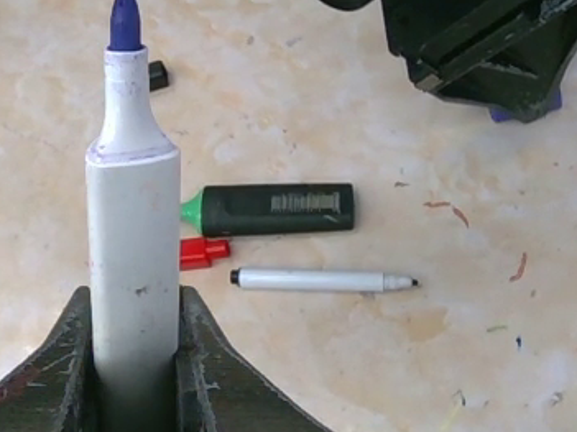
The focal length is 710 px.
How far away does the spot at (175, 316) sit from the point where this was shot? 102 mm from the camera.
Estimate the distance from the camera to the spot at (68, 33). The camera is 443 mm from the spot at (68, 33).
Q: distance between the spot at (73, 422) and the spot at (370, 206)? Straight line: 286 mm.
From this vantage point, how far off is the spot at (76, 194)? The spot at (76, 194) sits about 389 mm away.
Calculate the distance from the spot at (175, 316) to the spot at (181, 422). Around 16 mm, point to point.
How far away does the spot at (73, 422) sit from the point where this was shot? About 77 mm.
